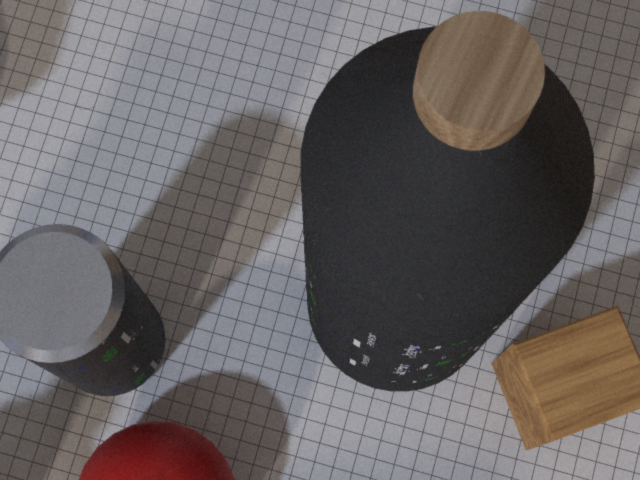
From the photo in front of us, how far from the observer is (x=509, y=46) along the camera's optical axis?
0.956ft

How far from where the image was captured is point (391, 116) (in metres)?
0.32

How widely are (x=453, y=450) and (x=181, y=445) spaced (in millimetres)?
134

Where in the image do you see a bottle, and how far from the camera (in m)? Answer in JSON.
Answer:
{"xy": [437, 196], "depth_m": 0.322}

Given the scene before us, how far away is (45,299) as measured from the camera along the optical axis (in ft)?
1.50

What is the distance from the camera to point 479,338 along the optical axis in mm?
446

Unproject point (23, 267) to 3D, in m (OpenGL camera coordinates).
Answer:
(-0.111, -0.010, -0.460)

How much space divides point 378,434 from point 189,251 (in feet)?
0.42

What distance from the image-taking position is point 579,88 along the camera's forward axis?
617 millimetres

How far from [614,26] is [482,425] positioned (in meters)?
0.21

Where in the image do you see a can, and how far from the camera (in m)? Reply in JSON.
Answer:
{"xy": [77, 311], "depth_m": 0.456}

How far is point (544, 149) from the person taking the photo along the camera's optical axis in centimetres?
32.6

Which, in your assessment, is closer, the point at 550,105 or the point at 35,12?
the point at 550,105

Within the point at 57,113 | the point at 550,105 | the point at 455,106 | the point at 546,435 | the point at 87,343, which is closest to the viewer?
the point at 455,106

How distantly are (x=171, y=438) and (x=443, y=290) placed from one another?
0.697 feet

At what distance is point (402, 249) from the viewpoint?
13.44 inches

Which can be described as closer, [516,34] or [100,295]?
[516,34]

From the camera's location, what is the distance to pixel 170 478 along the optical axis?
512mm

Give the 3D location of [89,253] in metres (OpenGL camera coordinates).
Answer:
(-0.087, -0.005, -0.461)
